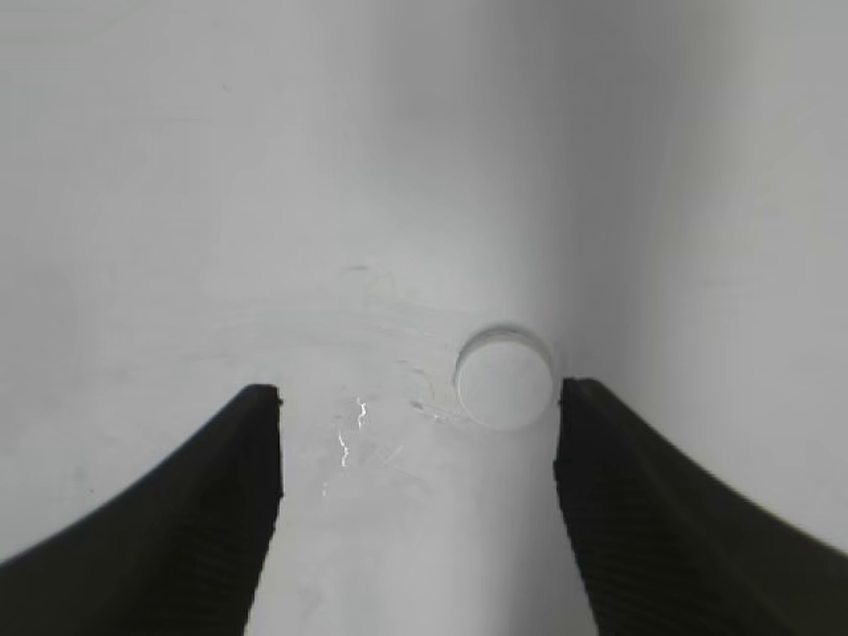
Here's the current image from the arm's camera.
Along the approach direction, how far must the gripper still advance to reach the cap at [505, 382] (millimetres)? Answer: approximately 120 millimetres
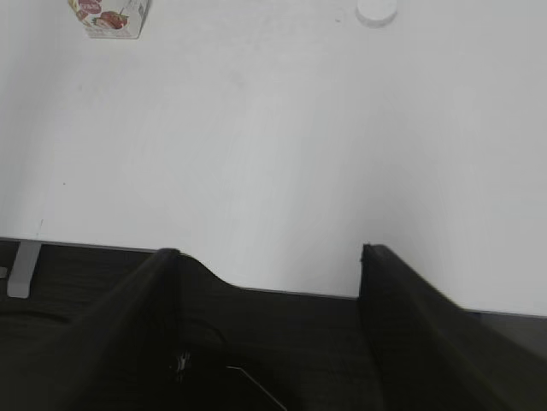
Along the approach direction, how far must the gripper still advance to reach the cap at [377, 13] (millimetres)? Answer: approximately 342 millimetres
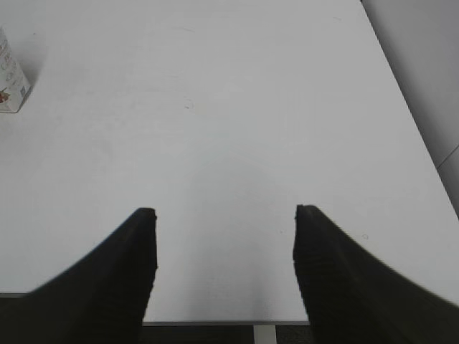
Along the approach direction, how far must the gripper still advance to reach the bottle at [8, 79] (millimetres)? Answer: approximately 317 millimetres
